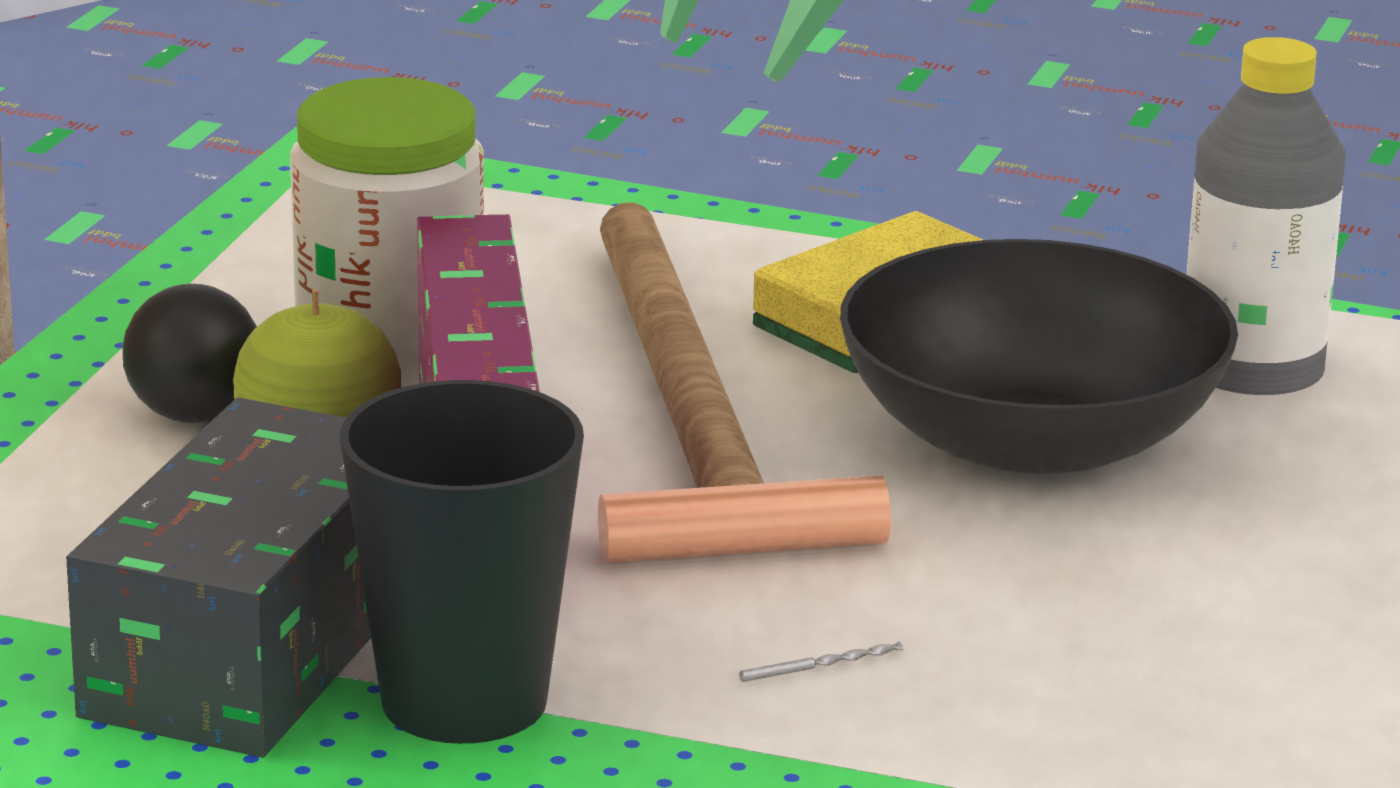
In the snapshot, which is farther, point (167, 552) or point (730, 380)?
point (730, 380)

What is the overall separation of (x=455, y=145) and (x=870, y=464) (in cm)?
21.3

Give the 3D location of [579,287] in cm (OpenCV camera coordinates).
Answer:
(-5.3, -4.7, 175.6)

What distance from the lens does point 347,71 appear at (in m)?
4.41

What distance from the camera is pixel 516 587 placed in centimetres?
137.9

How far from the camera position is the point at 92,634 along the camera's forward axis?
1400 mm

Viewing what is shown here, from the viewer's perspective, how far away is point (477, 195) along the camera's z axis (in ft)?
5.38

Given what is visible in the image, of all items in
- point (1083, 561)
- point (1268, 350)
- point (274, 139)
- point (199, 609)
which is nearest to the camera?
point (199, 609)

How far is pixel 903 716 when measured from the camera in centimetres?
143.1

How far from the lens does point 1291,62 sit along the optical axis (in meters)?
1.62

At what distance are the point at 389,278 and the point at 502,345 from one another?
15.0 centimetres

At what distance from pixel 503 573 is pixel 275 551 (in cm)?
8.4

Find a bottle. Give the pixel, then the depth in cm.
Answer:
(1270, 219), 163.6 cm

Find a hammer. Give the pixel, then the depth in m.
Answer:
[712,440], 1.570 m

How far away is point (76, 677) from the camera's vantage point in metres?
1.41

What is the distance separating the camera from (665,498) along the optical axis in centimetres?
152.2

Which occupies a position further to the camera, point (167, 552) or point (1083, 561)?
point (1083, 561)

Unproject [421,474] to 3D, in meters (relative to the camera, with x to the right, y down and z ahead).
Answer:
(-0.100, 0.029, 1.430)

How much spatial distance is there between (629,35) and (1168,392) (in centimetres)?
300.4
